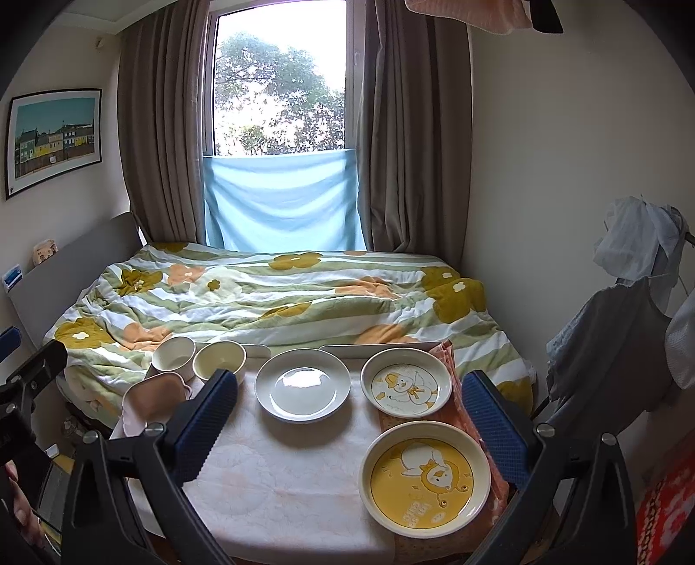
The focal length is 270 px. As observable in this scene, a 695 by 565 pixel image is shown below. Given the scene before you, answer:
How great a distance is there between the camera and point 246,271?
1173 mm

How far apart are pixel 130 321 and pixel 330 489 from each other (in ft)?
3.248

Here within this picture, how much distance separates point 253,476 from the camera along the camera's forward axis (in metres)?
0.311

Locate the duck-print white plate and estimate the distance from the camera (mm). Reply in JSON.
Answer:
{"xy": [407, 388], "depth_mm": 463}

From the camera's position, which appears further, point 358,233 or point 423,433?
point 358,233

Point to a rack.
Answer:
(690, 238)

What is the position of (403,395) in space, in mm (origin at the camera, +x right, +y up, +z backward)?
(100, -179, -450)

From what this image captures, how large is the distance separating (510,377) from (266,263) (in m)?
1.116

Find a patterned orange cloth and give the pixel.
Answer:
[452, 417]

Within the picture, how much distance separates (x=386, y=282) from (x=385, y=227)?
478mm

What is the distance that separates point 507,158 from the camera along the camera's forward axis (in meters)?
0.871

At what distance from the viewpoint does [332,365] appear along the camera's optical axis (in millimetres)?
501

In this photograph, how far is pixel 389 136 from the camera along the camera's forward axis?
46.86 inches

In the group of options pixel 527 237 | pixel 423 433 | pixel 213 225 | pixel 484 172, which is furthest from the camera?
pixel 213 225

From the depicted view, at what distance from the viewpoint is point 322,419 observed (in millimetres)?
388

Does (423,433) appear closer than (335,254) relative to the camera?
Yes

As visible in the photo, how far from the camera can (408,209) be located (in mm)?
1332

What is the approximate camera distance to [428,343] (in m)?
0.521

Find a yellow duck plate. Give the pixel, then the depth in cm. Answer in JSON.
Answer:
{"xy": [426, 478], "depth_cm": 30.0}

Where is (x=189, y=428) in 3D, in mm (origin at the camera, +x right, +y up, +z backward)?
(-53, -44, -69)

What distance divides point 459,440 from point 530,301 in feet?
2.428
